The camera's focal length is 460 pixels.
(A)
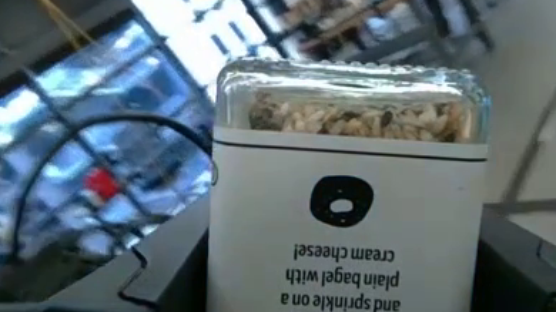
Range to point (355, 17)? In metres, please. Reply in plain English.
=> The camera depth at point (355, 17) is 3.50 m.
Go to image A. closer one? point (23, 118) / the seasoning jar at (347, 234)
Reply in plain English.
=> Measured from the camera, the closer of point (23, 118) and the seasoning jar at (347, 234) is the seasoning jar at (347, 234).
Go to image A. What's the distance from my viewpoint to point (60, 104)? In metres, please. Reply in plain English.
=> Point (60, 104) appears at a camera distance of 4.31 m.
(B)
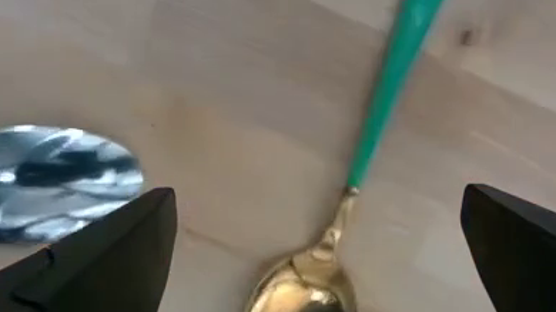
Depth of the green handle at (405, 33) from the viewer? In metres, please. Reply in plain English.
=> From the viewpoint of this photo, the green handle at (405, 33) is 0.14 m away.
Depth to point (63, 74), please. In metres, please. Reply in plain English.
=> Point (63, 74) lies at roughly 0.15 m from the camera.
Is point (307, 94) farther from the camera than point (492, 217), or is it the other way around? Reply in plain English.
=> Of point (307, 94) and point (492, 217), the one sitting further away is point (307, 94).
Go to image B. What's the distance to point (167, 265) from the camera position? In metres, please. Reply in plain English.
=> The range from the camera to point (167, 265) is 0.10 m.
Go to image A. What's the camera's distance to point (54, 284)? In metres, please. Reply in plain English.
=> Point (54, 284) appears at a camera distance of 0.25 m.
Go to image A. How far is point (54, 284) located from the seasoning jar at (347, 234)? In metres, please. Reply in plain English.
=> Point (54, 284) and the seasoning jar at (347, 234) are 0.23 m apart.
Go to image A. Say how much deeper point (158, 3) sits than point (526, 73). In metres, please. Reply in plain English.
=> Measured from the camera, point (158, 3) sits behind point (526, 73) by 1.69 m.
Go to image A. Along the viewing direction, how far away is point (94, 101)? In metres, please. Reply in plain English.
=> Point (94, 101) is at a depth of 4.43 m.
